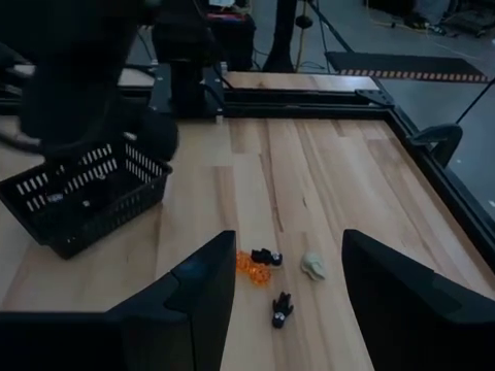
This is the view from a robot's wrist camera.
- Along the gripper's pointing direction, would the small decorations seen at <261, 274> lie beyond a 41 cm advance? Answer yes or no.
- No
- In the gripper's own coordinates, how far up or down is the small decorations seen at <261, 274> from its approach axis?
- Down 15.8 cm
